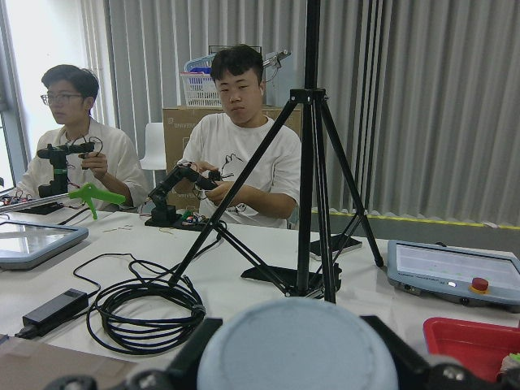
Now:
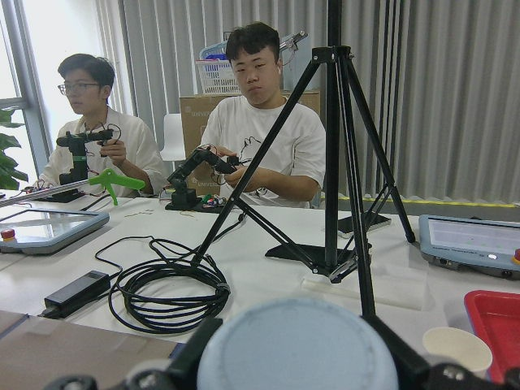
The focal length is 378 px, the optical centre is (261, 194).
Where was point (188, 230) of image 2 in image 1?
[166, 248]
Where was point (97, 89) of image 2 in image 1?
[80, 101]
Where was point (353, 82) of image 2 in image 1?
[326, 119]
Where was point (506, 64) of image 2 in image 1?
[478, 90]
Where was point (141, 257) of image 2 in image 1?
[119, 275]
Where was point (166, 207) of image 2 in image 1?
[146, 223]
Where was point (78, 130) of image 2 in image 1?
[59, 140]
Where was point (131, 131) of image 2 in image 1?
[112, 143]
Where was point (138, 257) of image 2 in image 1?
[116, 276]
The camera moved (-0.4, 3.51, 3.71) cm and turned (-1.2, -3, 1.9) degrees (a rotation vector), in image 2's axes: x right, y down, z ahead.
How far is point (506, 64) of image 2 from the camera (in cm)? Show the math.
Same point in image 1: (478, 90)
Lens distortion: small
Corrected for the turn = (478, 90) rotated by (1.2, 3, -1.9) degrees = (503, 70)
Disparity in y = 70 - 64 = 6 px, too small to triangulate
Depth ≈ 275.9 cm
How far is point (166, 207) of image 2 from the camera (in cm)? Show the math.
Same point in image 1: (146, 223)
Lens distortion: small
Corrected for the turn = (146, 223) rotated by (1.2, 3, -1.9) degrees = (168, 218)
Disparity in y = 218 - 207 = 11 px
Pixels from centre = 218 - 194 = 24 px
Depth = (focal length × move down - pixels from centre × move ahead) / disparity = (378 × 3.51 - 24 × 3.71) / 11 = (1326.78 - 89.04) / 11 = 1237.74 / 11 = 112.5 cm
